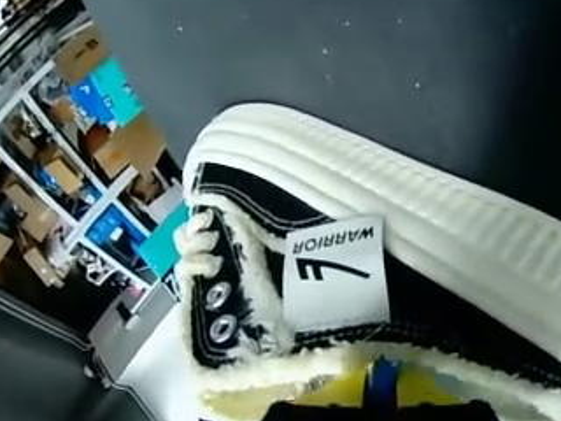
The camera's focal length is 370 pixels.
What distance separates the spot at pixel x=449, y=209 from the camera? I need it in cm. No need to be exact.
10 cm from the camera.
How far does the spot at pixel x=323, y=171 lie from the point of view of this shot? I need it in cm. No need to be exact.
I'd say 14 cm.
What is the depth value of the spot at pixel x=76, y=246? I need it in cm. No need to be exact.
It's about 301 cm away.
By what amount is the spot at pixel x=191, y=35 deeper than the spot at pixel x=426, y=363? I need it in cm. No need to be exact.
by 10 cm
Range to the spot at pixel x=81, y=307? I need it in cm. No need to be exact.
About 388 cm.
How far is the spot at pixel x=174, y=251 from where the picture was taken? I need it in cm. No need to be exact.
Somewhere near 56 cm.
